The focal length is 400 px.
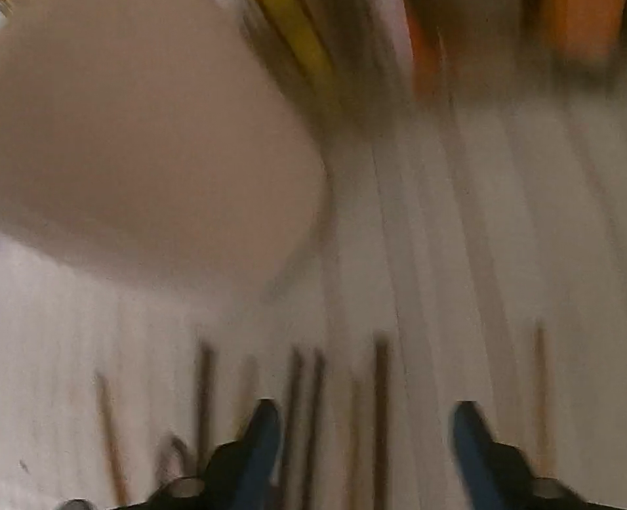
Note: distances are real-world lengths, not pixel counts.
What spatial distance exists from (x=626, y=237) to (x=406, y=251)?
134mm

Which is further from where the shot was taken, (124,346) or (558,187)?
(124,346)

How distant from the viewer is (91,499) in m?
0.245

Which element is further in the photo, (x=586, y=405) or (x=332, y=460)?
(x=332, y=460)

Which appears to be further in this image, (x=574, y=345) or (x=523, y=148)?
(x=523, y=148)

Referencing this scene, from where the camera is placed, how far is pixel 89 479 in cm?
25.1

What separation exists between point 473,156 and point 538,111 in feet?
0.197

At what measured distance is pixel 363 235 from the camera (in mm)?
241

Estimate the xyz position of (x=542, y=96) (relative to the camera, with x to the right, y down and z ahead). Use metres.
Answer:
(0.149, -0.114, 0.227)

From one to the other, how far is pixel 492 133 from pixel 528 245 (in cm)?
8.0

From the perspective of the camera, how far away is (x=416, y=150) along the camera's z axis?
0.248 m

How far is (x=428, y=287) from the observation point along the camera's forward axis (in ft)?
0.710

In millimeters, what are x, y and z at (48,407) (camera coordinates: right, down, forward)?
(-245, 125, 288)

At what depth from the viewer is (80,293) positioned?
1.020 feet

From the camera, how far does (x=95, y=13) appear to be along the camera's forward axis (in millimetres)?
90

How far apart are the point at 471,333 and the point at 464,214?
0.070 metres

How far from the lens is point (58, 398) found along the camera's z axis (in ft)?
0.939

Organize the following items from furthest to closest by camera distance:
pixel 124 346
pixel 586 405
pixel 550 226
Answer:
pixel 124 346
pixel 550 226
pixel 586 405

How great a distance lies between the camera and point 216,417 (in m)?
0.236

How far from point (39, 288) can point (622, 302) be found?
478 mm

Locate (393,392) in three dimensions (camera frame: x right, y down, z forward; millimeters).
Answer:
(42, 73, 205)

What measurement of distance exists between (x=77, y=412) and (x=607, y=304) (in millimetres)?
387

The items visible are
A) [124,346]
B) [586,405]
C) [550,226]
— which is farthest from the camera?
[124,346]
